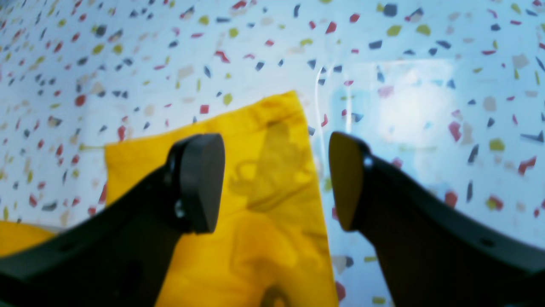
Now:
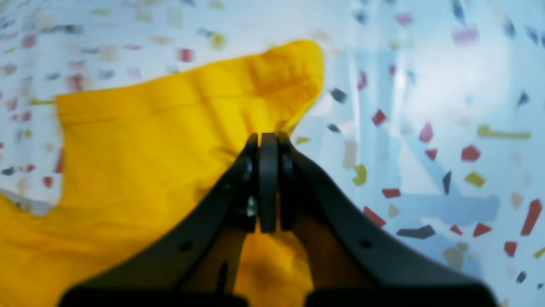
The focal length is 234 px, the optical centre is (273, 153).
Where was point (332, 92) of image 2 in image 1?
[311, 129]
